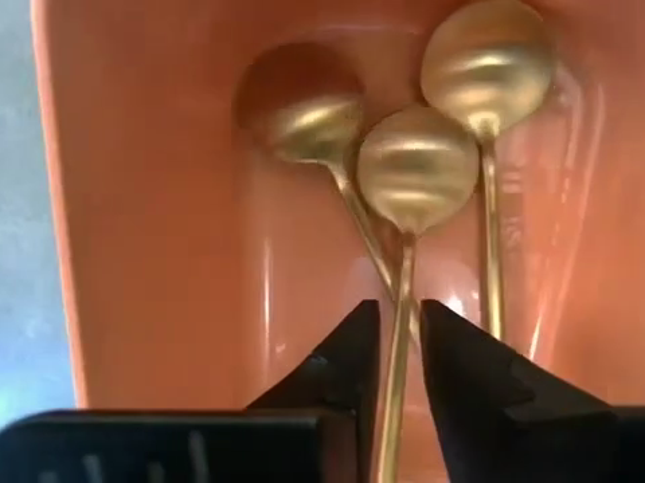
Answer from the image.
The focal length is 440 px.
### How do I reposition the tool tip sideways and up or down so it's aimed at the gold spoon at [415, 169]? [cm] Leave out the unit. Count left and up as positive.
(-0.6, +3.1)

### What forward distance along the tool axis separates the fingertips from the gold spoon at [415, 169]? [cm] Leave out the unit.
3.7

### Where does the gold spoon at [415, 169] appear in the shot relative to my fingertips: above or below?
above

